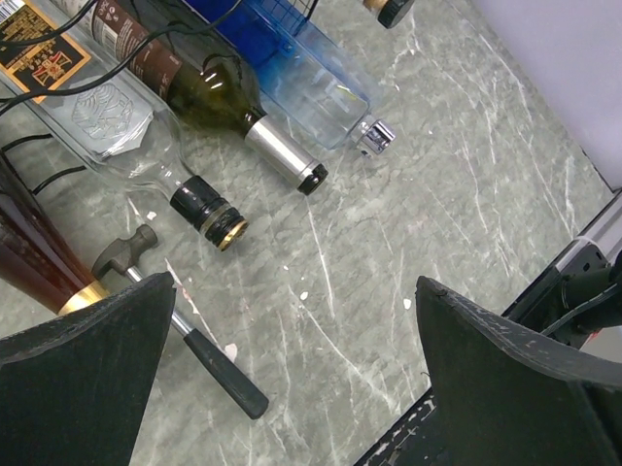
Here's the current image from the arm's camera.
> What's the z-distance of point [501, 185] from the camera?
20.4 inches
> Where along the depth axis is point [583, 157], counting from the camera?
24.3 inches
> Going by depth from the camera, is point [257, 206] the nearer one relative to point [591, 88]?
yes
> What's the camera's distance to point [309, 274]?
14.7 inches
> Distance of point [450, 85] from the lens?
21.7 inches
